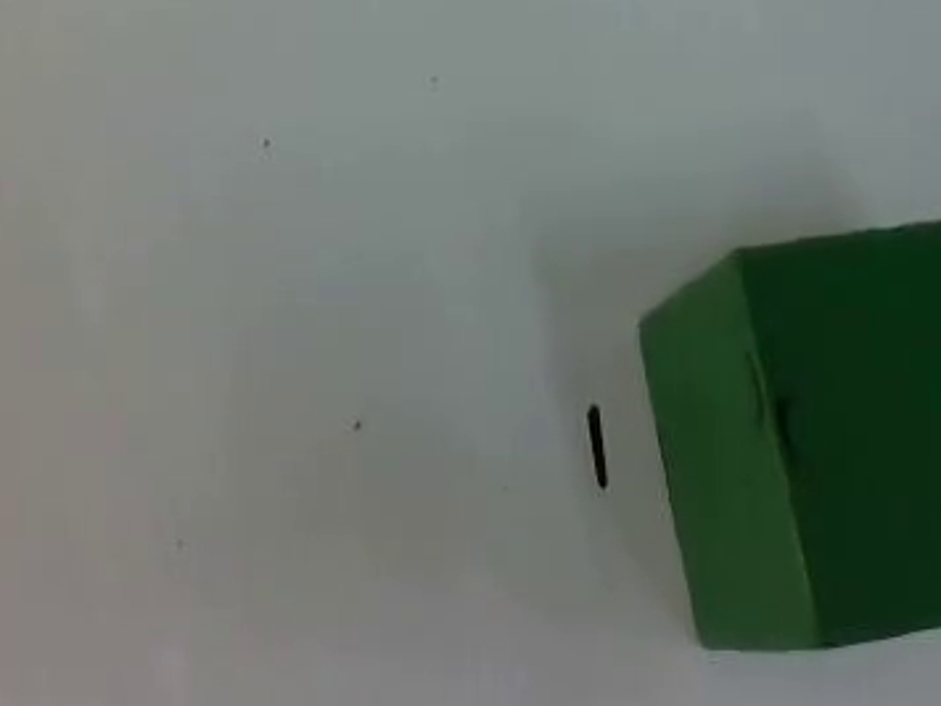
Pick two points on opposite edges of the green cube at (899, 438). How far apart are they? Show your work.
Physical size ≈ 4.8 cm
Edges: (859, 234), (937, 626)
Size in pixels = sqrt((937 - 859)^2 + (626 - 234)^2) = 400 px
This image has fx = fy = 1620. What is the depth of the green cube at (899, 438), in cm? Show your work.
Depth = focal length * physical size / size in pixels = 1620 * 4.8 / 400 = 19.4 cm
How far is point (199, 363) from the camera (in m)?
0.23
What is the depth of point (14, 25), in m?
0.24
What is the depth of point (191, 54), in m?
0.24
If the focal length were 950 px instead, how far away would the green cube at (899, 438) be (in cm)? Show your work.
Depth = focal length * physical size / size in pixels = 950 * 4.8 / 400 = 11.4 cm
